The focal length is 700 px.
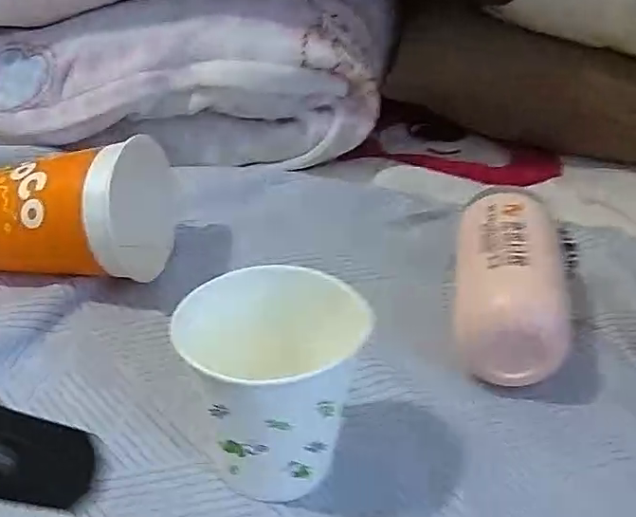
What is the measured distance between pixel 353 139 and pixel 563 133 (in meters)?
0.20

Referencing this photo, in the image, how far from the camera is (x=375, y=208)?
1.549 feet

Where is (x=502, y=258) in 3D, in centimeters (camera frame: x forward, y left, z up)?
(33.9, -9.0, 0.2)

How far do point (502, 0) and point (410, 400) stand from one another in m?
0.37

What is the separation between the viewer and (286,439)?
0.842 ft

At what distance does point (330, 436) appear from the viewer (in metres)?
0.28

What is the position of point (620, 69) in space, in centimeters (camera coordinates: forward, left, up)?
(56.4, -26.0, 17.3)

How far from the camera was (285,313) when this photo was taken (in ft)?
0.89

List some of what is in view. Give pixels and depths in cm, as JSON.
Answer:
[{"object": "paper cup", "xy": [270, 380], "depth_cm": 23.5}]

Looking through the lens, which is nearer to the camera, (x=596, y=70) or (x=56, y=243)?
(x=56, y=243)

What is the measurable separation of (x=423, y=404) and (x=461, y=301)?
5.4 centimetres

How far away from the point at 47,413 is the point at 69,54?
30.7 cm

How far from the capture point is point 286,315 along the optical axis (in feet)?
0.89

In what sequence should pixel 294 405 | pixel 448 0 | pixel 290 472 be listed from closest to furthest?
pixel 294 405 → pixel 290 472 → pixel 448 0

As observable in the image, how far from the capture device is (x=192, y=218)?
0.46m

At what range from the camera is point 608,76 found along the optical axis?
0.56m

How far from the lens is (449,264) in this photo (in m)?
0.43

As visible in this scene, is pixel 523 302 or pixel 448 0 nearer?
pixel 523 302
